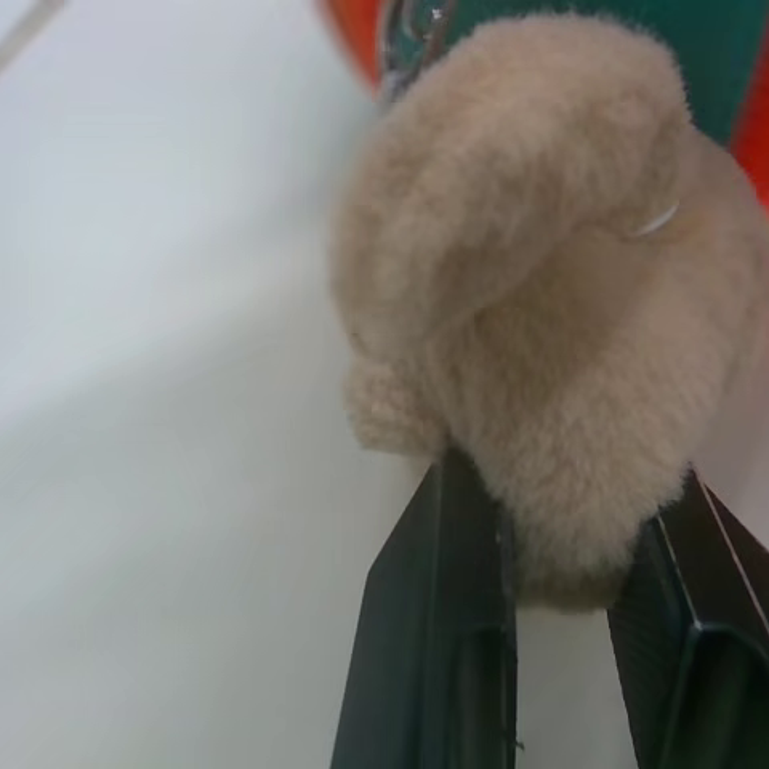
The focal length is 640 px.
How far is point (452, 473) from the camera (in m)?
0.070
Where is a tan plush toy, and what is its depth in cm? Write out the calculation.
Position in the image: (555, 305)
Edges: (439, 455), (675, 62)
Size in pixels = sqrt((675 - 439)^2 + (455 - 62)^2) = 458 px
Actual size: about 5.1 cm
Distance from the camera = focal length * actual size / size in pixels = 640 * 5.1 / 458 = 7.1 cm
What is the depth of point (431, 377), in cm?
7.1
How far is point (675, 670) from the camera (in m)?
0.060
